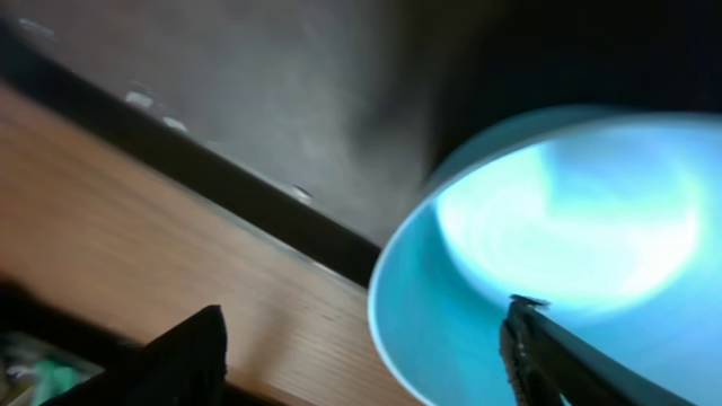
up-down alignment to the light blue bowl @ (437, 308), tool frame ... down by 0.025 m
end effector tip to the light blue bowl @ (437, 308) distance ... 0.056 m
